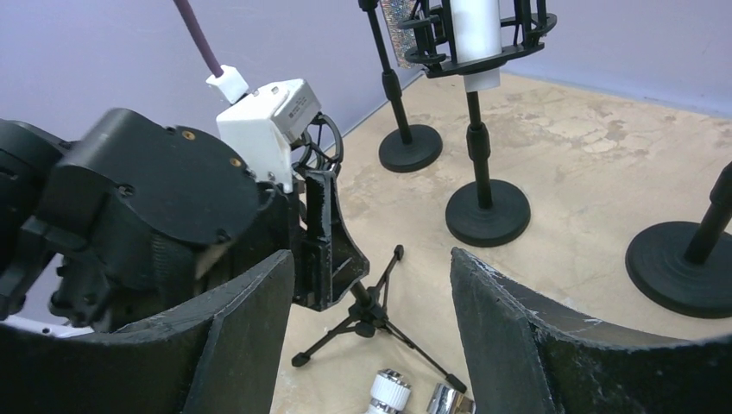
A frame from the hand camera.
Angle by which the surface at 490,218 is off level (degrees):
5 deg
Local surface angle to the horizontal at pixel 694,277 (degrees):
4 deg
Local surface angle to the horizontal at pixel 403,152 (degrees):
5 deg
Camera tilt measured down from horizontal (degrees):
44 deg
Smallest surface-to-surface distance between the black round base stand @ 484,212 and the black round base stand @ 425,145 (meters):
0.092 m
